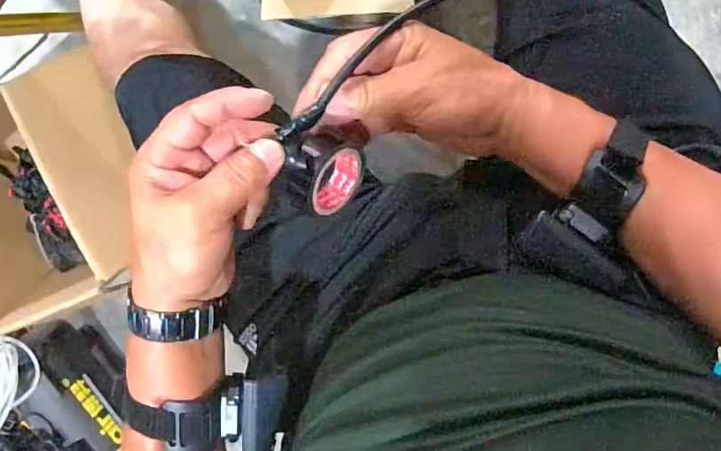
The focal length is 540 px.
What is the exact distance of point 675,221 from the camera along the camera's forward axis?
0.880 feet

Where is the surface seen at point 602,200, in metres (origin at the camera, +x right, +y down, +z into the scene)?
(0.139, -0.016, 0.292)

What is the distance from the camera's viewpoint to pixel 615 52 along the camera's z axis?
350mm

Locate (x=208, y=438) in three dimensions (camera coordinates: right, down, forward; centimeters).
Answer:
(-9.5, 13.2, 31.1)

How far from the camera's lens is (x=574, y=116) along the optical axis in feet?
0.964

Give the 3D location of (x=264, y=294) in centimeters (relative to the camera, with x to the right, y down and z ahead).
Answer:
(-8.3, 5.9, 46.4)

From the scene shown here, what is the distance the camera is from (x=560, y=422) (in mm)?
230

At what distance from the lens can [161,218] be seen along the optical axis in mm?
273

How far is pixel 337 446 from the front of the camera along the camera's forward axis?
0.899ft

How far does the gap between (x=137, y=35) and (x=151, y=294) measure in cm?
40.1

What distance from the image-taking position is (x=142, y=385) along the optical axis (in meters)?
0.298

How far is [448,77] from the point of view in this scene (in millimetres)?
296

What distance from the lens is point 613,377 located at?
0.250 metres
